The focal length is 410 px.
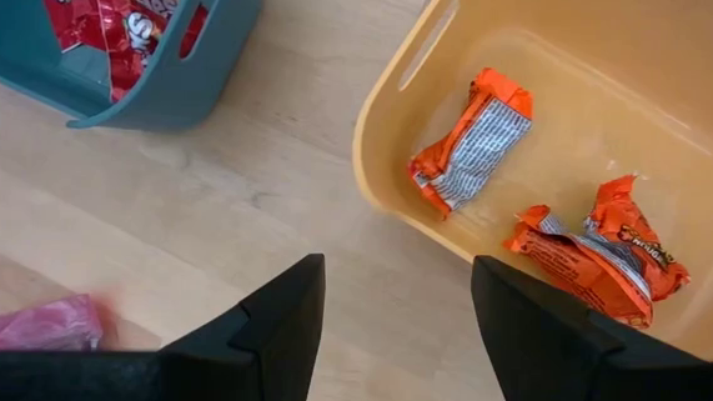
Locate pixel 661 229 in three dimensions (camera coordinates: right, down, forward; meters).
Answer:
(0.161, 0.015, 0.209)

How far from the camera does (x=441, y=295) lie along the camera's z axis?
223 millimetres

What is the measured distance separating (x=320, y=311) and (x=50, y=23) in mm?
280

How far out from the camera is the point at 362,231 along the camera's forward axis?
23.0 cm

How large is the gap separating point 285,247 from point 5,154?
0.19 m

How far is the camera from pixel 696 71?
0.18m

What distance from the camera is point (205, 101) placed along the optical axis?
0.734 feet

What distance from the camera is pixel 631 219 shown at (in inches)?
7.56

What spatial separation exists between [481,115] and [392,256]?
0.09 meters

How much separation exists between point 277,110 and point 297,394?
187 mm

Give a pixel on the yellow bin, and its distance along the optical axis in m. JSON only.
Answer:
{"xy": [386, 119], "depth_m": 0.174}

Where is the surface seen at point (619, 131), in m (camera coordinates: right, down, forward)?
(0.142, -0.037, 0.213)

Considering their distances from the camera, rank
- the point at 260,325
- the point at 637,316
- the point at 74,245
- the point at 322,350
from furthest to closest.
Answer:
1. the point at 74,245
2. the point at 322,350
3. the point at 637,316
4. the point at 260,325

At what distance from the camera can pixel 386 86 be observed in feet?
0.51

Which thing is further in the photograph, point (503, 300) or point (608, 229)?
point (608, 229)

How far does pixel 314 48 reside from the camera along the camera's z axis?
23.9cm

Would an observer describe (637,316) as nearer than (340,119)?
Yes

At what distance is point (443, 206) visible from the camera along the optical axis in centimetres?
21.3
